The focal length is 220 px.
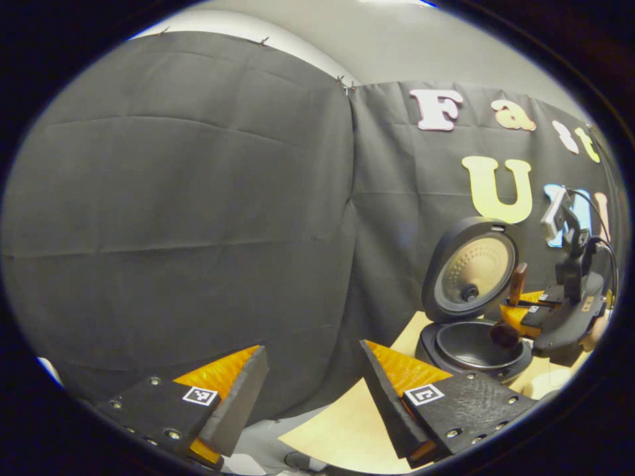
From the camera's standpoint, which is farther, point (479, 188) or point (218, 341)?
point (479, 188)

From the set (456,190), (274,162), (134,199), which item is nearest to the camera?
(134,199)

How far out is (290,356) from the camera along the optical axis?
711mm

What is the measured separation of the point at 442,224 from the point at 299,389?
1046 millimetres

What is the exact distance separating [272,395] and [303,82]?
5.307ft

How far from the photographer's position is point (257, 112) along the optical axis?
1.982 ft

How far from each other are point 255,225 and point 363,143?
0.768m

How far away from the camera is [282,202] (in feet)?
2.307

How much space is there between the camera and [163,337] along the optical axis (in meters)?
0.393

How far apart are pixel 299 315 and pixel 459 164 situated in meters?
0.992

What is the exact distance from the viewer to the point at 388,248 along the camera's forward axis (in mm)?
899

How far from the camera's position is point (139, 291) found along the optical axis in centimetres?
36.7

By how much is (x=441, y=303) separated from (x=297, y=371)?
0.692 meters

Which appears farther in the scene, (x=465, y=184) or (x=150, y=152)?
(x=465, y=184)

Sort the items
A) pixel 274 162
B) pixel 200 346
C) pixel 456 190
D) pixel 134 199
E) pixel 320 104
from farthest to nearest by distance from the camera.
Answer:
pixel 320 104 > pixel 456 190 > pixel 274 162 > pixel 200 346 > pixel 134 199

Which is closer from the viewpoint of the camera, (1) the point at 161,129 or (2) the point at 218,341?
(1) the point at 161,129

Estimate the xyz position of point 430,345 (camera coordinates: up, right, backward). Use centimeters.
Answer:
(-23.8, 22.4, -32.1)

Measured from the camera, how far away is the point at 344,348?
97.4cm

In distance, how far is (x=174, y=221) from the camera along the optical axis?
445 millimetres

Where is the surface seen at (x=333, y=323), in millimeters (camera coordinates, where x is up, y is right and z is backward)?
(-443, 75, -891)

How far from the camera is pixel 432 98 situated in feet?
2.584

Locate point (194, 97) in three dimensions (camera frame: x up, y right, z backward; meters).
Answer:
(0.490, -0.370, -0.423)

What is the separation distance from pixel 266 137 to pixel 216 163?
0.733 feet
